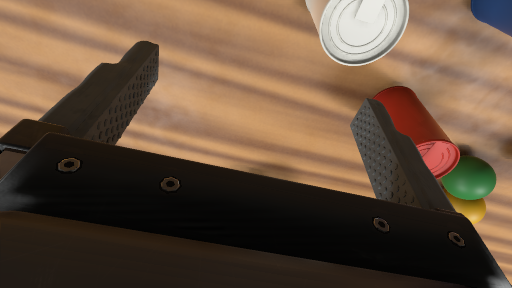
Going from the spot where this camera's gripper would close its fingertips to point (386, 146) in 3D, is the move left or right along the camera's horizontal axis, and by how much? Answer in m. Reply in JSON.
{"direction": "right", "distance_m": 0.054}

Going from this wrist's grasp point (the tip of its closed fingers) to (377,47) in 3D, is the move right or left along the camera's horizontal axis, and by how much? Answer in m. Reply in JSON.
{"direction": "right", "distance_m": 0.083}

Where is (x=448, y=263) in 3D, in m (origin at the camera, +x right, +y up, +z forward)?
(0.044, -0.027, 0.063)

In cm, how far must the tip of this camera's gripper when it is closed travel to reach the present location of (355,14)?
9.0

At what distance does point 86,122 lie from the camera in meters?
0.09

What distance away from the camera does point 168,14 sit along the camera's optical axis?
279 millimetres

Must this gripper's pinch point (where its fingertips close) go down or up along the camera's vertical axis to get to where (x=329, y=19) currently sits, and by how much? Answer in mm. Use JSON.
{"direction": "up", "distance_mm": 54}

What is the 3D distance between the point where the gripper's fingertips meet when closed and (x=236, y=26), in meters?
0.16

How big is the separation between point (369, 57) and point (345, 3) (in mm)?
44

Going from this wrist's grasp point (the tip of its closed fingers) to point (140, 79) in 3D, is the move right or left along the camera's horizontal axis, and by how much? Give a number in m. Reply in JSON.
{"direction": "left", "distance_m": 0.054}

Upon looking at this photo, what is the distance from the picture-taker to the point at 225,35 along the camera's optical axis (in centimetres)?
29.0

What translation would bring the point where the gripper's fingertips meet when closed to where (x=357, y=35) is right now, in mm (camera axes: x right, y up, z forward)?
(67, 45, 42)

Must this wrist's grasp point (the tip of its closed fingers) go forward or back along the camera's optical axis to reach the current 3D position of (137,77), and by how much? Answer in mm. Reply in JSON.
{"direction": "back", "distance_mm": 36}

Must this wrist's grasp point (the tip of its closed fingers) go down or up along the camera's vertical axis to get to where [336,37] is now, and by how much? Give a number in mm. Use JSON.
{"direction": "up", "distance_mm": 44}

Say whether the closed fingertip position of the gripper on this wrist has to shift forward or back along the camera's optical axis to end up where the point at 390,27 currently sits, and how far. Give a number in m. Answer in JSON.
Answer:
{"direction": "forward", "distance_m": 0.038}

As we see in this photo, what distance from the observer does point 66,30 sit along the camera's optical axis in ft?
0.96

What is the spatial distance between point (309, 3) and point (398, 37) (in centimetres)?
8.6

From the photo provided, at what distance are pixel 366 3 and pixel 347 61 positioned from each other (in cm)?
4.0

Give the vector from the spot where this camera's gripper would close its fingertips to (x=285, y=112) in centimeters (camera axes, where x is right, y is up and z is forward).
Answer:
(3.4, 1.0, 20.1)

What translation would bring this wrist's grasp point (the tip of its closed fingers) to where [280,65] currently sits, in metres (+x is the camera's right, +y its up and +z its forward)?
(0.024, 0.058, 0.160)
